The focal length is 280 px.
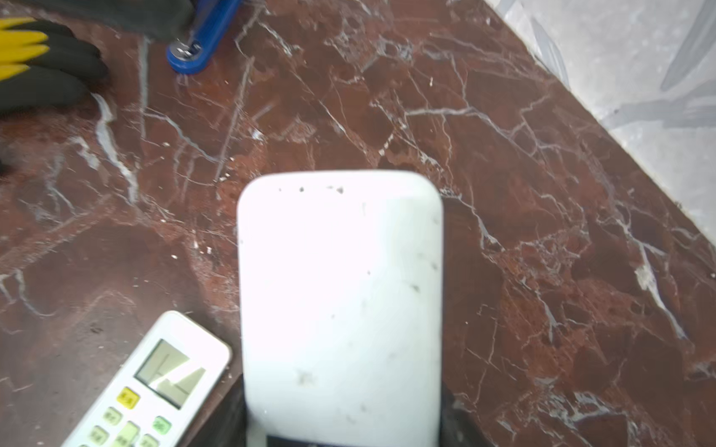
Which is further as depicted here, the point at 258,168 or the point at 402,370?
the point at 258,168

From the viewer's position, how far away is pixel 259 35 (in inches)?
11.96

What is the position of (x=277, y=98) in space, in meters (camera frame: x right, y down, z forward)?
(-0.082, -0.118, 0.281)

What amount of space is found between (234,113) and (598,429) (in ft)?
1.298

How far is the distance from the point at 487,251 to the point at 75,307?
0.331m

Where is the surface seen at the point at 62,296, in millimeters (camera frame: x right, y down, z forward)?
(-212, 49, 186)

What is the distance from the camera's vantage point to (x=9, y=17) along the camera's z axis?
0.822 feet

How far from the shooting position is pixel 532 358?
9.70 inches

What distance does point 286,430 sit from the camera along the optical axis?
0.070 m

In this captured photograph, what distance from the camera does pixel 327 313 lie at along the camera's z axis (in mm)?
69

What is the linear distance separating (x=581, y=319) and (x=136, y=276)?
371 mm

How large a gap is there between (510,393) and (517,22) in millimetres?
440

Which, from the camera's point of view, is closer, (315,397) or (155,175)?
(315,397)

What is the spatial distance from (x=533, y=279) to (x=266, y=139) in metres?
0.273

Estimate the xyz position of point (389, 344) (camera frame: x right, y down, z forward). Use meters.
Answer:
(0.007, 0.027, 0.069)

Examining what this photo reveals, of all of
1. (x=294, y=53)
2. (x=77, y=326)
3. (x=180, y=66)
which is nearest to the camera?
(x=77, y=326)

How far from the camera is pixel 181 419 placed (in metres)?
0.167

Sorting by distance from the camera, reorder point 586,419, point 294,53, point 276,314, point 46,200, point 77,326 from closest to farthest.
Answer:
point 276,314 → point 77,326 → point 46,200 → point 586,419 → point 294,53

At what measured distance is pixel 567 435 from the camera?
23.2 centimetres

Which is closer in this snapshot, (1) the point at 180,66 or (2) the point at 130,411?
(2) the point at 130,411

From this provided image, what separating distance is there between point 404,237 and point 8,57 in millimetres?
341

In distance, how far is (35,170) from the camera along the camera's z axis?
0.687ft

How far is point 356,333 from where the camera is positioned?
6.9 cm
